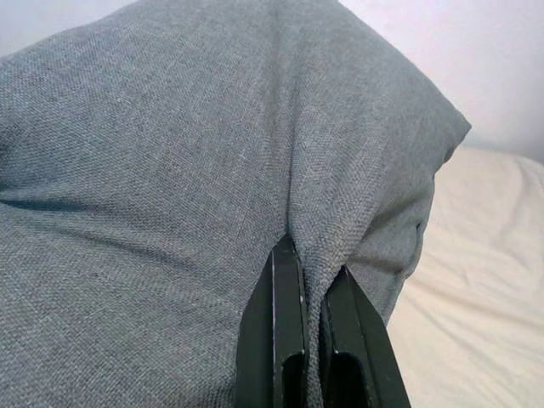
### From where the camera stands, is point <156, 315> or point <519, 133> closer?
point <156, 315>

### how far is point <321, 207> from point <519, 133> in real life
around 102.5 cm

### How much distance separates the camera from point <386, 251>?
around 12.3 cm

